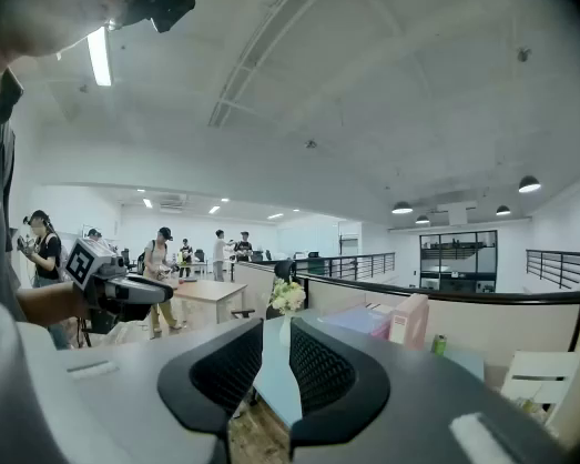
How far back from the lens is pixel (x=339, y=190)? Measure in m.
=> ~4.30 meters.
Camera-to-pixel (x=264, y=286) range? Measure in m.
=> ~1.96 meters.
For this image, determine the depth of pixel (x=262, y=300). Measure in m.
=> ~1.94 meters.
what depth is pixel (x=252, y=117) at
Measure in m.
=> ~2.52 meters.
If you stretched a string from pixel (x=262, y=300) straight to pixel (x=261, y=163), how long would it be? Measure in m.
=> ~2.50 meters.
